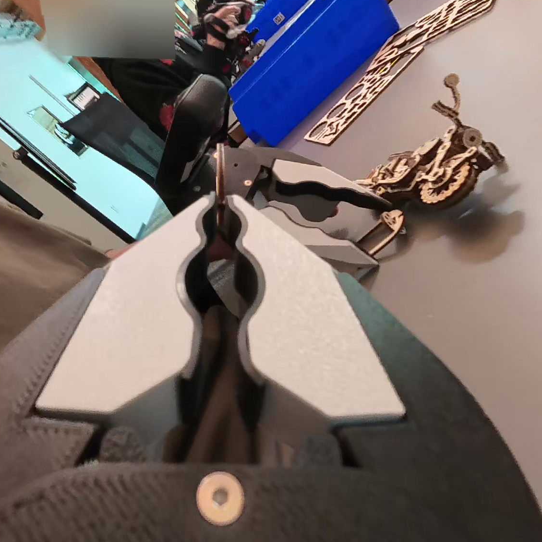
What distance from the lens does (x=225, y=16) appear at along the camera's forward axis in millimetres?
1332

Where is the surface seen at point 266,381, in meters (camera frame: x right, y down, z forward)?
(-0.001, 0.019, 0.072)

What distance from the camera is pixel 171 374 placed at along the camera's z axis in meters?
0.07

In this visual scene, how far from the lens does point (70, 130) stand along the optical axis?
3.959 feet

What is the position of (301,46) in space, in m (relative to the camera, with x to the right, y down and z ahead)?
(0.044, -0.346, 0.571)

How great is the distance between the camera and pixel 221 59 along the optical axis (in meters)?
1.32

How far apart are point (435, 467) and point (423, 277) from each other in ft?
0.71

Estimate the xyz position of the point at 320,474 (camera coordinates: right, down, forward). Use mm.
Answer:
(6, 27, 57)

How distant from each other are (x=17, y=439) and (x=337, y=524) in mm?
48

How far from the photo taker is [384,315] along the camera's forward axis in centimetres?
8.8

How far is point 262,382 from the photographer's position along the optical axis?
7.3 cm

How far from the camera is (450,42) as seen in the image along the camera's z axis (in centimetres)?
44.8

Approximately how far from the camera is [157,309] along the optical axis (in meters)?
0.08

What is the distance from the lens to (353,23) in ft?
1.87
